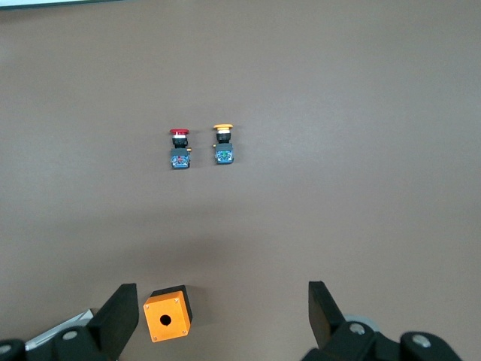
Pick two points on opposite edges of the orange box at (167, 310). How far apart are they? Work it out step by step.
True size: about 9.4 cm
Opposite edges: (163, 290), (173, 337)
Size in the image = sqrt((173 - 163)^2 + (337 - 290)^2) = 48 px
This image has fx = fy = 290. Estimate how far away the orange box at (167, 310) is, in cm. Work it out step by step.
Depth = focal length * true size / size in the image = 290 * 9.4 / 48 = 56.8 cm
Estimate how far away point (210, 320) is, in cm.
62.8
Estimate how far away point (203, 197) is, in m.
0.610
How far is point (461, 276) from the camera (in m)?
0.623
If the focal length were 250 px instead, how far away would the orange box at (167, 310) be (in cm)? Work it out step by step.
Depth = focal length * true size / size in the image = 250 * 9.4 / 48 = 49.0 cm
